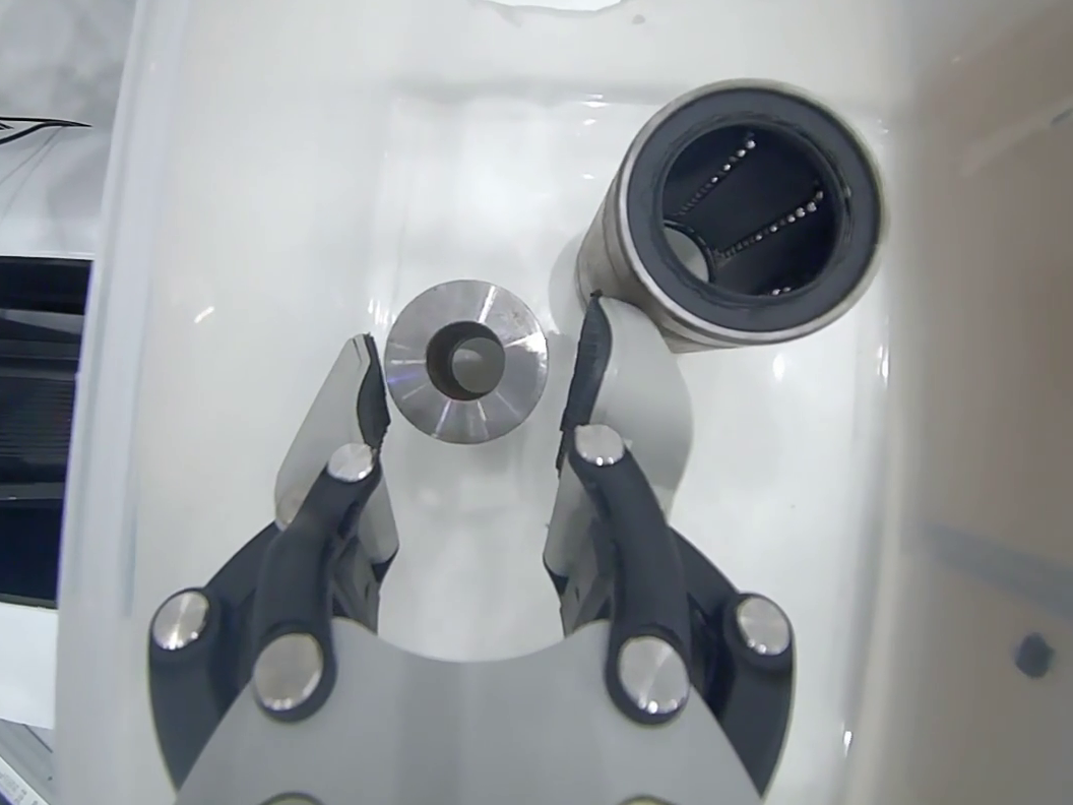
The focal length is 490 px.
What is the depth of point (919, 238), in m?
0.14
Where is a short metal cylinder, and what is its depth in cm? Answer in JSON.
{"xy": [465, 356], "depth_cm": 11.0}
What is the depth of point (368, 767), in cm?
4.9
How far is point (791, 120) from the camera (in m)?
0.09
